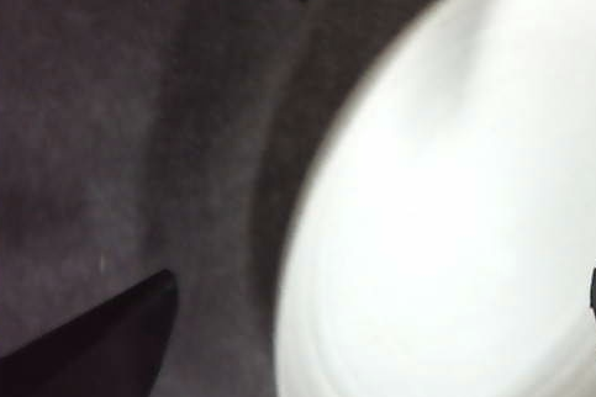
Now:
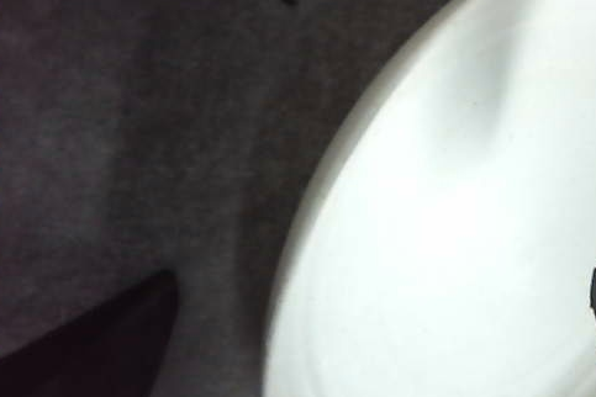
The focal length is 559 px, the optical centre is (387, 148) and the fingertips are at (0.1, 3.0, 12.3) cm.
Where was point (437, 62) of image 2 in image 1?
[414, 62]
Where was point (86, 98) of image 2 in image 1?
[132, 72]
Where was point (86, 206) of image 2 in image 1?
[128, 165]
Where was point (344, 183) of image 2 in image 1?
[336, 173]
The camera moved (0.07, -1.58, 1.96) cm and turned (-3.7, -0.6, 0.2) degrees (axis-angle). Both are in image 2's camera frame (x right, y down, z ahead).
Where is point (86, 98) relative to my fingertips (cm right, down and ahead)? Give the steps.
In image 1: (132, 72)
Lens distortion: small
Without the rotation = (132, 72) rotated by (3.7, 0.6, -0.2) degrees = (136, 36)
Shift in y = 36 − 98 = -62 px
Pixels from centre = 36 − 148 = -112 px
Depth = (focal length × move down − pixels from centre × move ahead) ÷ shift = (559 × (-1.58) − (-112) × 1.96) ÷ (-62) = (-883.22 − (-219.52)) ÷ (-62) = -663.7 ÷ (-62) = 10.7 cm
Right of the camera = (x − centre x) × depth ÷ focal length = (86 − 387) × 10.7 ÷ 559 = -5.8 cm
Down from the camera = (y − centre y) × depth ÷ focal length = (98 − 148) × 10.7 ÷ 559 = -1.0 cm
From the fingertips = (right, down, depth) − fingertips = (-5.8, -1.0, 10.7) − (0.1, 3.0, 12.3) = (-5.9, -4.0, -1.6) cm
If I closed now, would that point be between the fingertips? no
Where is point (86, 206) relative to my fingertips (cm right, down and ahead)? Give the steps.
In image 1: (128, 165)
Lens distortion: small
Without the rotation = (128, 165) rotated by (3.7, 0.6, -0.2) degrees = (135, 130)
Shift in y = 130 − 206 = -76 px
Pixels from centre = 130 − 148 = -18 px
Depth = (focal length × move down − pixels from centre × move ahead) ÷ shift = (559 × (-1.58) − (-18) × 1.96) ÷ (-76) = (-883.22 − (-35.28)) ÷ (-76) = -847.94 ÷ (-76) = 11.2 cm
Right of the camera = (x − centre x) × depth ÷ focal length = (86 − 387) × 11.2 ÷ 559 = -6.0 cm
Down from the camera = (y − centre y) × depth ÷ focal length = (206 − 148) × 11.2 ÷ 559 = 1.2 cm
From the fingertips = (right, down, depth) − fingertips = (-6.0, 1.2, 11.2) − (0.1, 3.0, 12.3) = (-6.1, -1.8, -1.1) cm
If I closed now, would that point be between the fingertips? no
